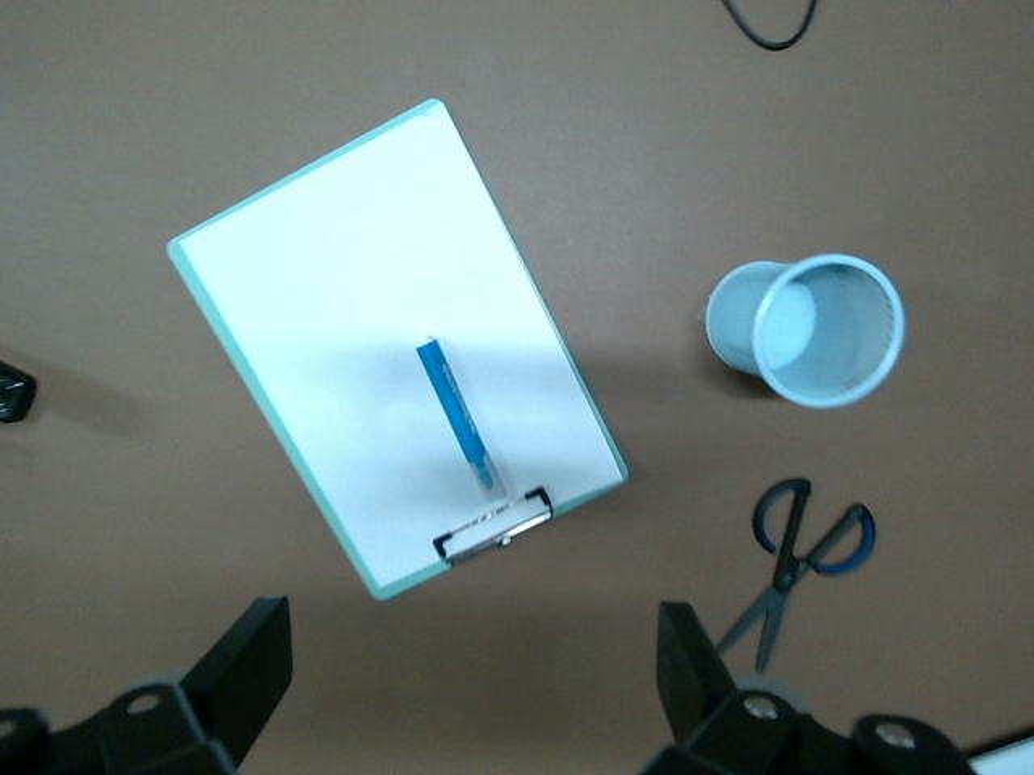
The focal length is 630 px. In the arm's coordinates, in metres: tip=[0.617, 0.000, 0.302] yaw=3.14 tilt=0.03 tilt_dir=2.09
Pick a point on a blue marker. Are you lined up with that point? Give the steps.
Blue marker: pixel (432, 359)
Going straight down, the gripper lands at: (496, 413)
Gap right in the image ~ -0.045 m
Gap up in the image ~ 0.042 m
Image right, in the arm's axes = (cos(yaw), sin(yaw)) = (cos(3.14), sin(3.14)) = (-1.000, 0.002)
Image up, in the arm's axes = (-sin(yaw), cos(yaw)) = (-0.002, -1.000)
Move = gap right * image right + gap up * image up = -0.045 * (-1.000, 0.002) + 0.042 * (-0.002, -1.000) = (0.045, -0.042) m
Goal = tip + move = (0.617, 0.000) + (0.045, -0.042) = (0.662, -0.042) m
Length of the move = sqrt(0.045**2 + (-0.042)**2) = 0.062 m
Lined up (within 0.02 m)? 0.062 >= 0.02, so no
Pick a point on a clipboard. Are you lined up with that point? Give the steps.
Clipboard: pixel (378, 249)
Going straight down, the gripper lands at: (496, 413)
Gap right in the image ~ -0.082 m
Gap up in the image ~ 0.120 m
Image right, in the arm's axes = (cos(yaw), sin(yaw)) = (cos(3.14), sin(3.14)) = (-1.000, 0.002)
Image up, in the arm's axes = (-sin(yaw), cos(yaw)) = (-0.002, -1.000)
Move = gap right * image right + gap up * image up = -0.082 * (-1.000, 0.002) + 0.120 * (-0.002, -1.000) = (0.082, -0.120) m
Goal = tip + move = (0.617, 0.000) + (0.082, -0.120) = (0.699, -0.120) m
Length of the move = sqrt(0.082**2 + (-0.120)**2) = 0.145 m
Lined up (within 0.02 m)? 0.145 >= 0.02, so no
